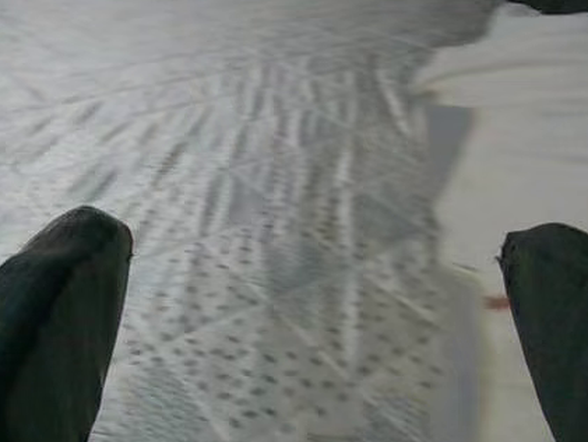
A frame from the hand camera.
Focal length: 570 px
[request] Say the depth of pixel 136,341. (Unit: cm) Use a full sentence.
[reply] The distance between the lens and pixel 136,341 is 40.6 centimetres.
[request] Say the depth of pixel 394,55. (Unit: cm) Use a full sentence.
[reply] The distance between the lens and pixel 394,55 is 97.9 centimetres.
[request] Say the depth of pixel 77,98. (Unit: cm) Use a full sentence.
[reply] The distance between the lens and pixel 77,98 is 77.9 centimetres.
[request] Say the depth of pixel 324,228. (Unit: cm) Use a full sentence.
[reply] The distance between the lens and pixel 324,228 is 54.2 centimetres.
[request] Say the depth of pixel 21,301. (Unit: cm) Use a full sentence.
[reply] The distance between the lens and pixel 21,301 is 6.5 centimetres.
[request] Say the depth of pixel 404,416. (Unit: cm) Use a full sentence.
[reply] The distance between the lens and pixel 404,416 is 36.7 centimetres.
